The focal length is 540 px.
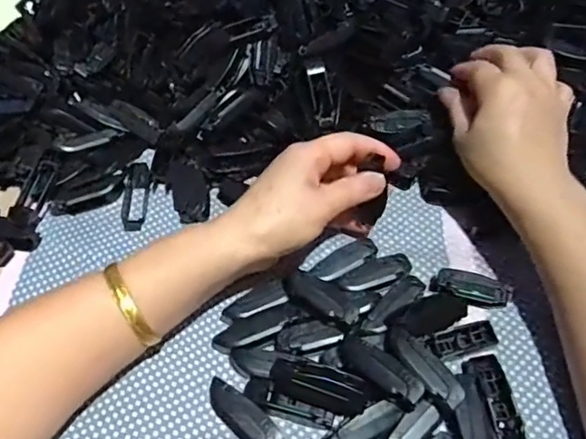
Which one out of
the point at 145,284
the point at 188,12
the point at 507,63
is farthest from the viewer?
the point at 188,12

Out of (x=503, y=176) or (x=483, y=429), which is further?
(x=503, y=176)

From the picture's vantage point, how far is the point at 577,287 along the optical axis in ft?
1.048

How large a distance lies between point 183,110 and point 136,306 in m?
0.178

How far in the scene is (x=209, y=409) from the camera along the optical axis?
32.7cm

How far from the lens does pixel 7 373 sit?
0.278m

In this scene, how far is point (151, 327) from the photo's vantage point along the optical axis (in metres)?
0.307

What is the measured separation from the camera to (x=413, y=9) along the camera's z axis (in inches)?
17.48

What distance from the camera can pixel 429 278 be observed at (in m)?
0.374

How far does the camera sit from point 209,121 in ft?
1.354

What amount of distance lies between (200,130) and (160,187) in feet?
0.178

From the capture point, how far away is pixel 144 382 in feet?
1.109

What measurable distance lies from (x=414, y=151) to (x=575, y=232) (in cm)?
13.1

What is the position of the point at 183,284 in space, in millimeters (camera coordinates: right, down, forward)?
(-63, 37, 307)

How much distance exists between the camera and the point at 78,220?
0.403m

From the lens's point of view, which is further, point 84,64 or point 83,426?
point 84,64

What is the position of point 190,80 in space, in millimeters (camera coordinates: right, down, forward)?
(-83, -112, 432)

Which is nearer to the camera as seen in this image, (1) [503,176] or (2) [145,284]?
(2) [145,284]

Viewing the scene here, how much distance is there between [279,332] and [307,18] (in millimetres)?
245

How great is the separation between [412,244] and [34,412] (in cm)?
26.2

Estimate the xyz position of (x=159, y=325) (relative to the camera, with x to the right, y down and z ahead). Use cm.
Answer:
(-7.7, 6.1, 30.9)

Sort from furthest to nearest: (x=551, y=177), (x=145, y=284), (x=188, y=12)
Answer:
1. (x=188, y=12)
2. (x=551, y=177)
3. (x=145, y=284)

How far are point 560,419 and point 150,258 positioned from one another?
26.2 cm
